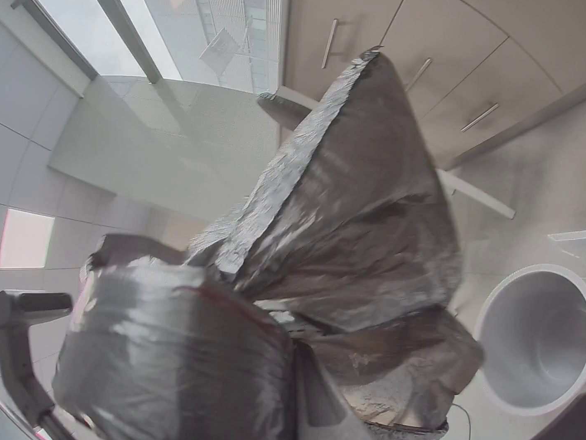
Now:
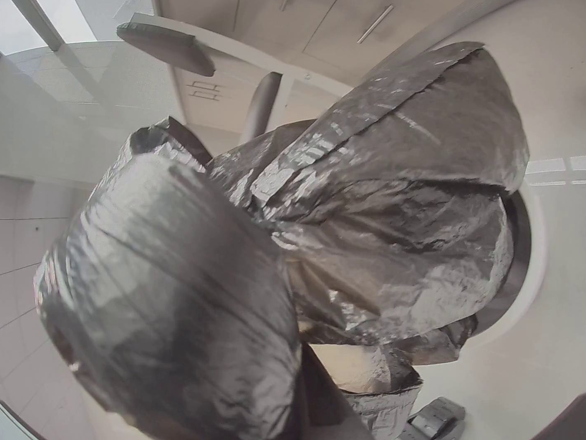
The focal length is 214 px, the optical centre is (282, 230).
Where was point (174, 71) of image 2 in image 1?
[281, 130]
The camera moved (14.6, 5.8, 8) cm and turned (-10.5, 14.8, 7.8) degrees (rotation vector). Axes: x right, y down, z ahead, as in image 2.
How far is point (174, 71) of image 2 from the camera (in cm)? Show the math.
Same point in image 1: (281, 130)
Lens distortion: too large to triangulate
Depth by eye ≈ 68.4 cm
